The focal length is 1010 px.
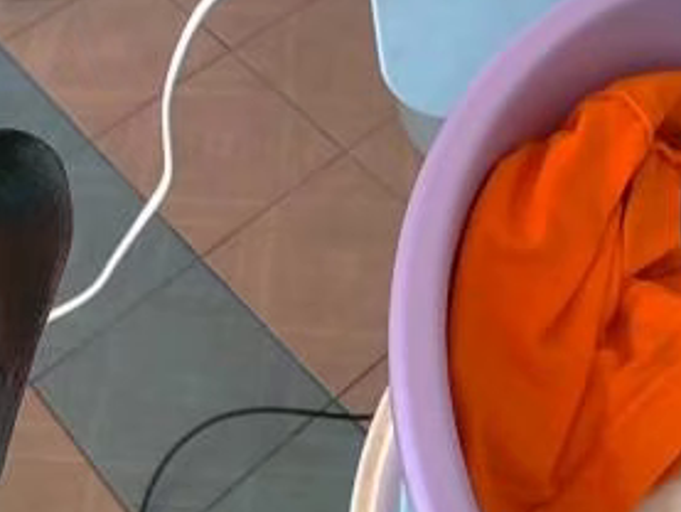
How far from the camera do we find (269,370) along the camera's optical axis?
2.961 feet

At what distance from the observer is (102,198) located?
97.3 cm

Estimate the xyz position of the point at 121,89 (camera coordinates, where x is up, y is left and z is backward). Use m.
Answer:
(0.176, 0.234, -1.028)

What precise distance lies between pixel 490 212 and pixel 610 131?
5.8cm

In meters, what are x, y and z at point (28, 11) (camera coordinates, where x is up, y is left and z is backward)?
(0.274, 0.352, -1.074)

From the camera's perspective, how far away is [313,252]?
954 mm

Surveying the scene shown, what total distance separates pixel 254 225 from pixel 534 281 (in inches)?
26.73

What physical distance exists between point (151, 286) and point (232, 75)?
0.830 ft

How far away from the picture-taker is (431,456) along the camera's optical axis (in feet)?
0.803

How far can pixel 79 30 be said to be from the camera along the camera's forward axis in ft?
3.484

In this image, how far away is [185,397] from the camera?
35.02 inches

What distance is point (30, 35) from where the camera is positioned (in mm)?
1060

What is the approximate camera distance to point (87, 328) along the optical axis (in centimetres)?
91.6

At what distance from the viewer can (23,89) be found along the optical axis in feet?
3.367

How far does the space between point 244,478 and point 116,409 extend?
0.422ft

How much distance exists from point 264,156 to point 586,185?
703 millimetres

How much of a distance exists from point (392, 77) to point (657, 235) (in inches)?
6.25

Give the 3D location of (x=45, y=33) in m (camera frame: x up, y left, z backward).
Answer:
(0.245, 0.328, -1.060)
